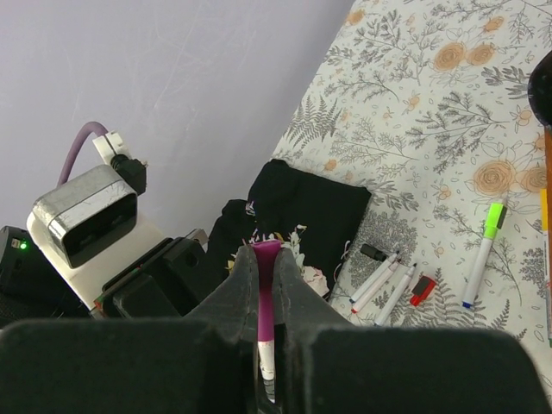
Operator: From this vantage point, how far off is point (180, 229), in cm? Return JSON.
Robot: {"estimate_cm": 72.4}
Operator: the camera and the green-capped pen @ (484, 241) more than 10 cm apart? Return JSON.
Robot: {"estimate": true}
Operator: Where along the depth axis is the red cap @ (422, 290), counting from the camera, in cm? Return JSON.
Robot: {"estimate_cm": 39.7}
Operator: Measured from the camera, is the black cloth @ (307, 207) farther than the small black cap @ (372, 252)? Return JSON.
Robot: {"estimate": true}
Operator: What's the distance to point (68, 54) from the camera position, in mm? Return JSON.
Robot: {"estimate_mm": 521}
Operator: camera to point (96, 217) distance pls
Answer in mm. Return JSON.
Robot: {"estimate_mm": 178}
